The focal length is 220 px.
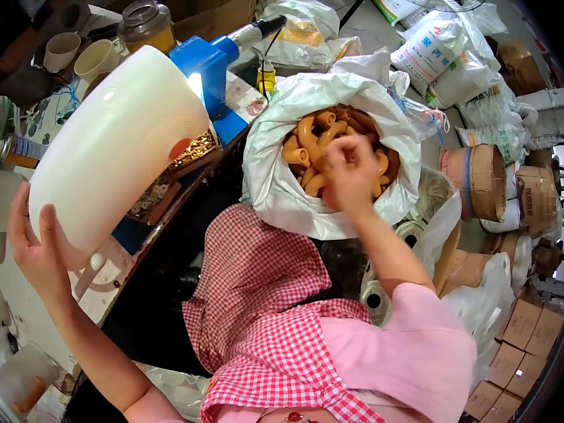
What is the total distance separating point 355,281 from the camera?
0.621 metres

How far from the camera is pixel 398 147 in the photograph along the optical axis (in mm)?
400

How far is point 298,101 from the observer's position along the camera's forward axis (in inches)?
13.28

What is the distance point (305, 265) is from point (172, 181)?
0.325m

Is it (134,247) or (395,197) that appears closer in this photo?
(134,247)

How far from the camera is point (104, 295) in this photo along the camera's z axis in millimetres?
332

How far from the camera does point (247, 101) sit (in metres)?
0.414

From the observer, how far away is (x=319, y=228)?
47.1cm

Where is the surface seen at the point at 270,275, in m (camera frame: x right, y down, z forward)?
(-0.025, 0.145, 0.475)

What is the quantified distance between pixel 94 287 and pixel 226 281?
0.338m

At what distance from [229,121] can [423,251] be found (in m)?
0.729

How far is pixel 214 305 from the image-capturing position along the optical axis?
479 millimetres

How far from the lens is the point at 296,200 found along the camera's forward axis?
1.561 ft

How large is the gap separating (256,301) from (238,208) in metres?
0.222

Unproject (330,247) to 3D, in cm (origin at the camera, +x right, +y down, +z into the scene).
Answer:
(16.5, 12.3, 72.3)

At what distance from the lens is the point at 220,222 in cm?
49.2

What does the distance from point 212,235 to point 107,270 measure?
10.49 inches

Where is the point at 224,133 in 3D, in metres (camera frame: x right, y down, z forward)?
(-0.109, -0.153, 0.393)

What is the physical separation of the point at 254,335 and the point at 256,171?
0.274m
